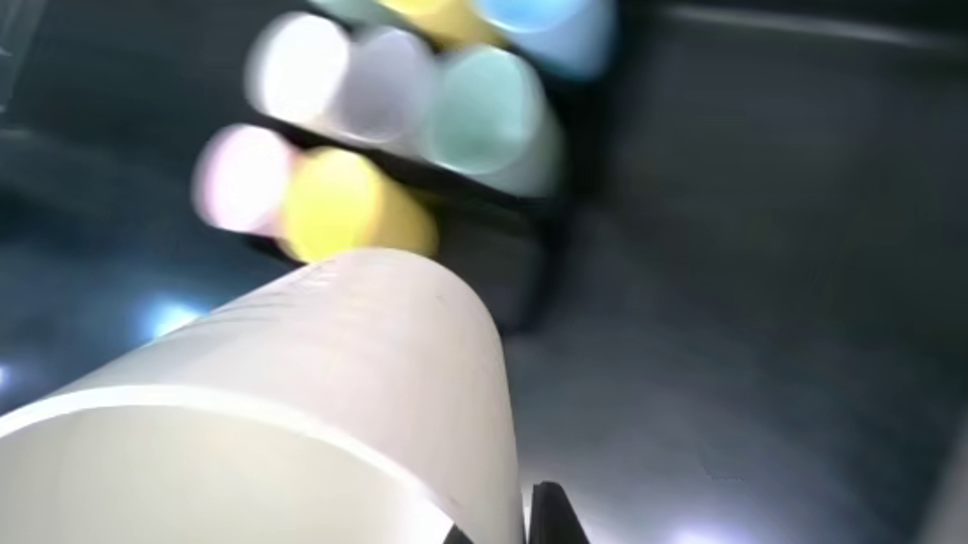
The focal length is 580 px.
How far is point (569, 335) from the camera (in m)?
0.379
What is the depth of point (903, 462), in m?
0.298
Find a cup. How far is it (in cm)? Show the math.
Location: (490, 132)
Edges: (481, 182), (521, 60)
Size in pixels = √((521 - 481)² + (182 - 60)²) = 128 px
True size ≈ 7.0 cm
Distance from the camera = focal length × true size / size in pixels = 580 × 7.0 / 128 = 31.7 cm
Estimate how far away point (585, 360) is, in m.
0.373
